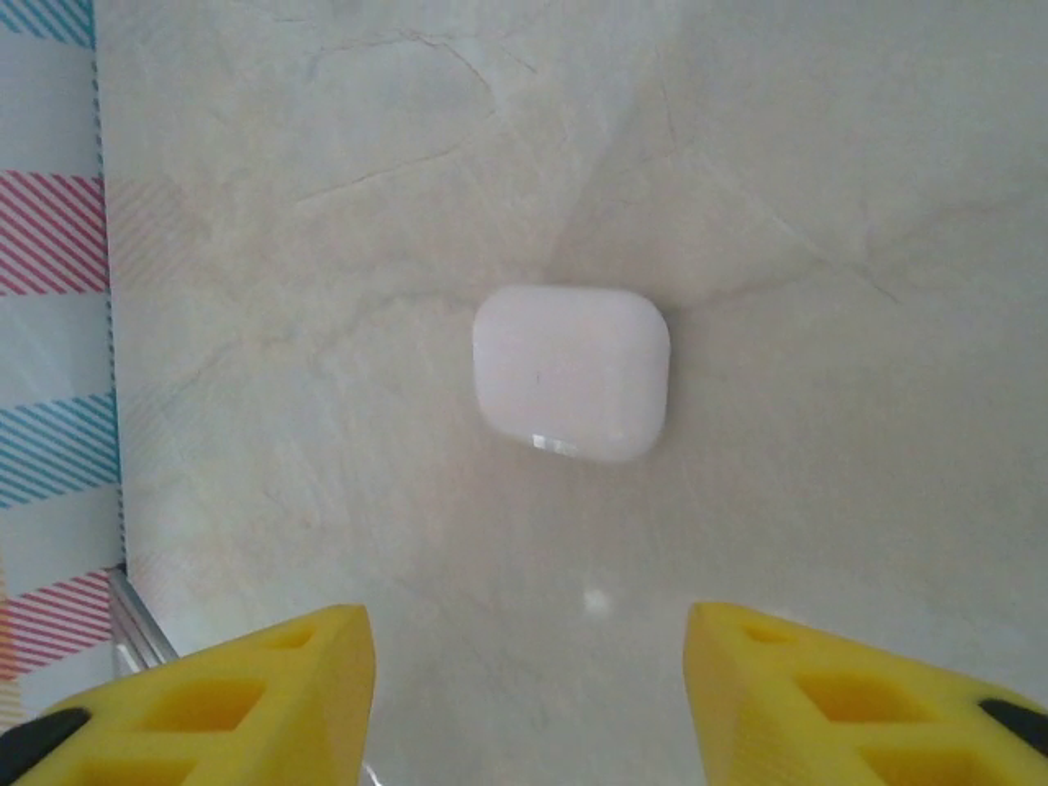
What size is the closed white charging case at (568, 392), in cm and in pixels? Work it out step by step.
Real size ≈ 4.3 cm
Opposite edges: (566, 454), (573, 289)
Apparent size = √((573 - 566)² + (454 - 289)²) = 165 px
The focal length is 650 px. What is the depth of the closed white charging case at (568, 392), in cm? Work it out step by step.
Depth = focal length · real size / apparent size = 650 · 4.3 / 165 = 16.9 cm
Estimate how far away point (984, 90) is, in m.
0.112
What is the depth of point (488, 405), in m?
0.185
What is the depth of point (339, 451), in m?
0.278
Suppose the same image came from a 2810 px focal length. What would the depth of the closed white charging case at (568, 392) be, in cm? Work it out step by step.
Depth = focal length · real size / apparent size = 2810 · 4.3 / 165 = 73.2 cm
